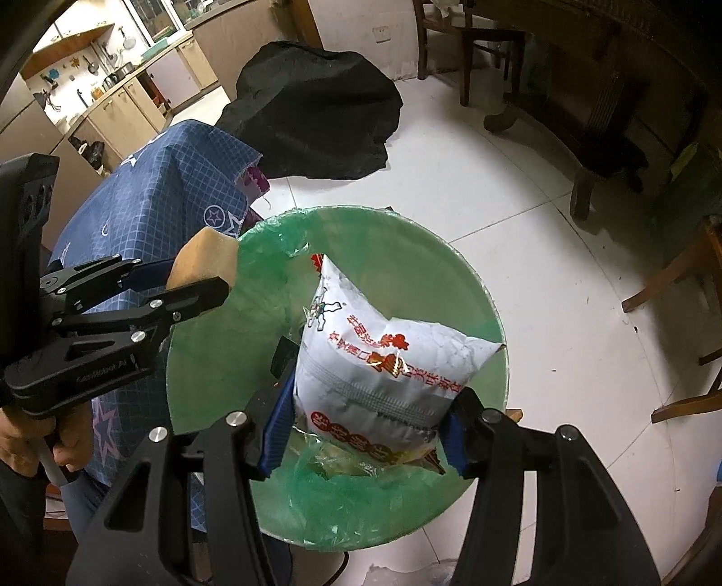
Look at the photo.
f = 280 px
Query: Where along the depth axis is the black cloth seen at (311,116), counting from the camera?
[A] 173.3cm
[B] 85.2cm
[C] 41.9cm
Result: B
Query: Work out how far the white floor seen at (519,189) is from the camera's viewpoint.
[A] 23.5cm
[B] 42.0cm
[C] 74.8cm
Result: C
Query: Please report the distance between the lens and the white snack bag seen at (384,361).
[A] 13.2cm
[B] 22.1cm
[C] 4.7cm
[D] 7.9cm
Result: D
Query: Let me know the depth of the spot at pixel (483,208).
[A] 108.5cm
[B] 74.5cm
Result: B
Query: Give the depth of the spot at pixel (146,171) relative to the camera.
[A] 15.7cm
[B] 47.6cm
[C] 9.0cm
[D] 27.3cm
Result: D
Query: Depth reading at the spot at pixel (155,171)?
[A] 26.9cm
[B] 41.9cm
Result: A
